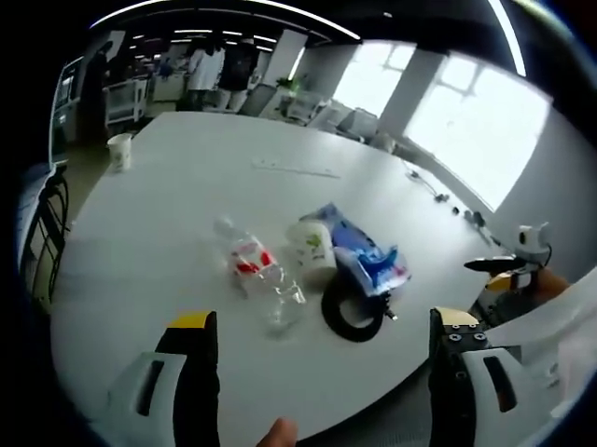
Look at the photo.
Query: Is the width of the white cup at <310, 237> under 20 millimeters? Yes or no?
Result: no
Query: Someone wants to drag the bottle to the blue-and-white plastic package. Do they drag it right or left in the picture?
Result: right
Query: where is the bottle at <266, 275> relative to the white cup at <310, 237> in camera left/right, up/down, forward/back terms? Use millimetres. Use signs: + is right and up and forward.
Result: (-51, -42, -65)
